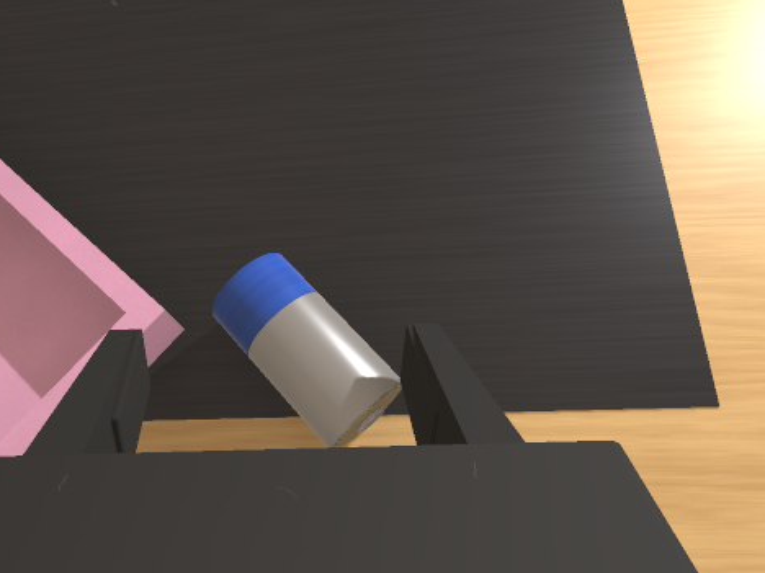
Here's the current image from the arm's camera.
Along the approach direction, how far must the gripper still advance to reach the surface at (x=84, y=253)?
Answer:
4.1 centimeters
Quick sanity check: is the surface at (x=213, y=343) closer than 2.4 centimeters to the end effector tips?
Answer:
no
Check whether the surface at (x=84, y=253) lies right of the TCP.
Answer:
no
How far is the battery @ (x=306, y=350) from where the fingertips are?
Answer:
0.9 centimeters
